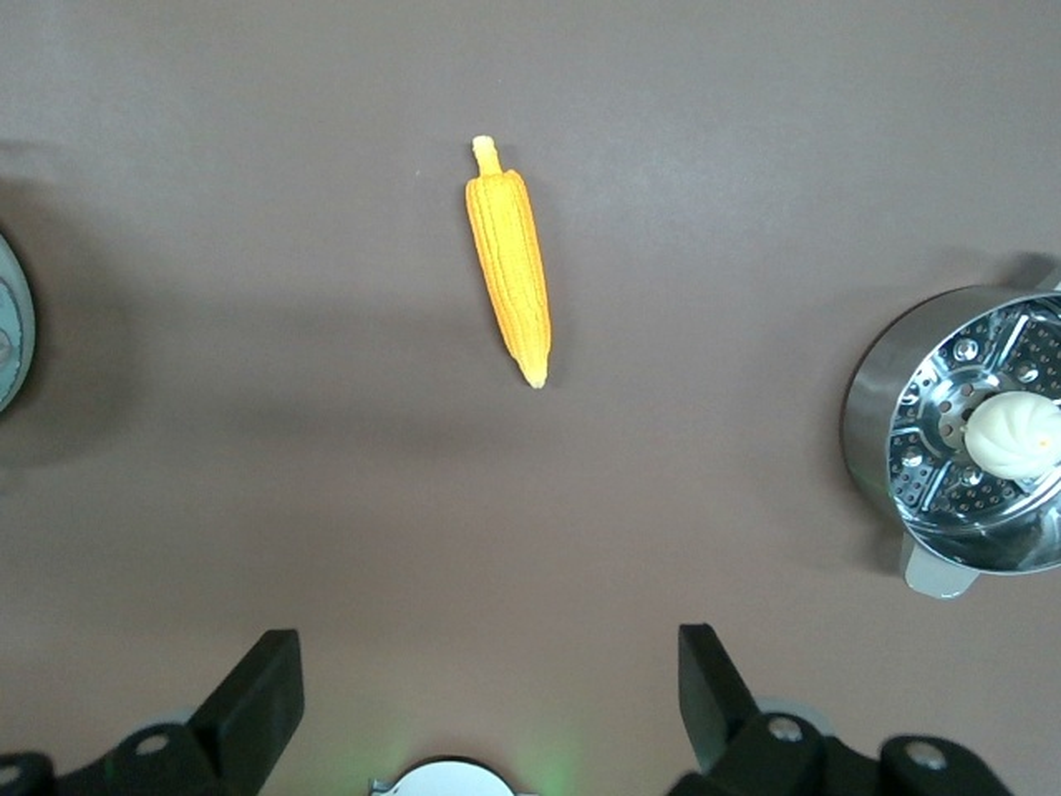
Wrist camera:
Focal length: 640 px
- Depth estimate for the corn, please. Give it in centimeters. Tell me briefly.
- 50.7 cm.
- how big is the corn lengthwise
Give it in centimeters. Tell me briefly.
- About 21.1 cm.
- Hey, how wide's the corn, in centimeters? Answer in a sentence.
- That'd be about 4.6 cm.
